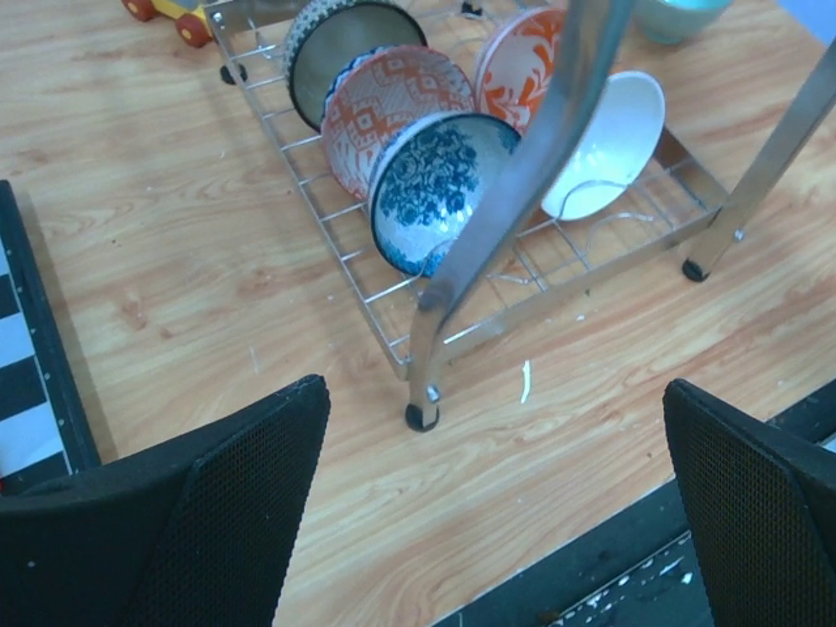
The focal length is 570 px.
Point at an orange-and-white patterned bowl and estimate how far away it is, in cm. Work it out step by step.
Pixel: (406, 84)
Edge pixels: (328, 157), (448, 59)
Apparent span = √((448 - 328)² + (157 - 59)²) = 155 px
True span ≈ 10.9 cm
Distance = focal length · true span / apparent span = 570 · 10.9 / 155 = 40.1 cm
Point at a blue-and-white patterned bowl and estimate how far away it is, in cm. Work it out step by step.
Pixel: (442, 160)
Edge pixels: (380, 252), (474, 112)
Apparent span = √((474 - 380)² + (252 - 112)²) = 169 px
True span ≈ 10.7 cm
Distance = focal length · true span / apparent span = 570 · 10.7 / 169 = 36.1 cm
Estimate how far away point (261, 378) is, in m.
0.392
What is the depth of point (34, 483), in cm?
32.5
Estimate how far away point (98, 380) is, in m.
0.378
